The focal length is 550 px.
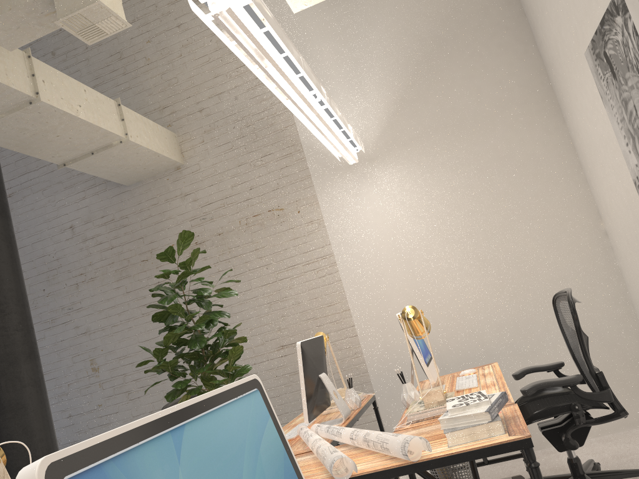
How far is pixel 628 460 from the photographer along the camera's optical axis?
131 inches

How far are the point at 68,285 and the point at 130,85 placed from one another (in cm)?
194

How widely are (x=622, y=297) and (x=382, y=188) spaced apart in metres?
1.91

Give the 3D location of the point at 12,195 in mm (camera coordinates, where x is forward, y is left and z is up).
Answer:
(5383, 2984, 511)

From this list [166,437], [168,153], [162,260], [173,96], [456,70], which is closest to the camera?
[166,437]

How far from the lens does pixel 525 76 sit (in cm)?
423

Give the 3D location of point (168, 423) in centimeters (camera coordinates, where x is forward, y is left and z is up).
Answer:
(61, 17, -19)

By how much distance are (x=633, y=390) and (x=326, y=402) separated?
7.49 feet

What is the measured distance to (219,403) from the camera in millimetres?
738

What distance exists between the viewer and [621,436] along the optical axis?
3.80 metres

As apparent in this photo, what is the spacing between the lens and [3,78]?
3015 millimetres

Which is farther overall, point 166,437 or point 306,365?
point 306,365

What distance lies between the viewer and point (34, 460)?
11.9ft

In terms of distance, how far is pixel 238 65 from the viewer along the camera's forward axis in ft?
15.9

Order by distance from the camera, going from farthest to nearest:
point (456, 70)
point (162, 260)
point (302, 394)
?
point (456, 70)
point (302, 394)
point (162, 260)

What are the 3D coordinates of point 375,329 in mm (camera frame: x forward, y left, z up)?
(4379, -447, -646)

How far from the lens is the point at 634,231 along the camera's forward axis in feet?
11.1

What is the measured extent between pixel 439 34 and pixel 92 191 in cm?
338

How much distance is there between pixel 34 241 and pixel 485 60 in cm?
435

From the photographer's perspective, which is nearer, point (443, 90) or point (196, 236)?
point (443, 90)

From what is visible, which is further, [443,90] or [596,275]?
[443,90]

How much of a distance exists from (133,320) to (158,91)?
209 cm

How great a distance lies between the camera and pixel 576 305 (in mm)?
4018
